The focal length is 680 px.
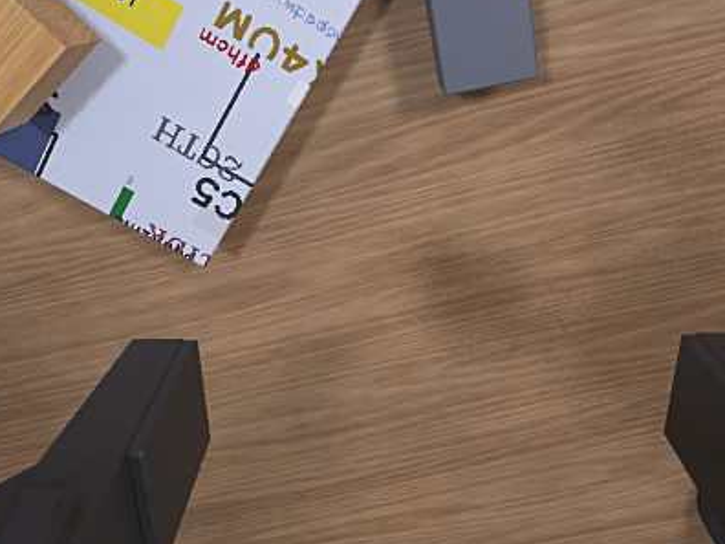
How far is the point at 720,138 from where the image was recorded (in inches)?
10.84

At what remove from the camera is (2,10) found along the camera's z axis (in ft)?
0.69

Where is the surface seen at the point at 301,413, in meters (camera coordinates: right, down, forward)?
(-0.030, 0.069, 0.339)

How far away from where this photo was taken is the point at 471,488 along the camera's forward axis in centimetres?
35.5

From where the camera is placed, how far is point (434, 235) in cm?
29.7

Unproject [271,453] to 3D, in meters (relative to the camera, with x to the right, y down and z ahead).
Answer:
(-0.046, 0.091, 0.350)

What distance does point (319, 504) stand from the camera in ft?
1.19

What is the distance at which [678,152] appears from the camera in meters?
0.28

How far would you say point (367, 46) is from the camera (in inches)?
10.44

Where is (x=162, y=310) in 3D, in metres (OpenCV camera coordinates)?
(-0.092, 0.017, 0.317)

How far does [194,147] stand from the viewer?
0.26 m

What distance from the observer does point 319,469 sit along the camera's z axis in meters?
0.35
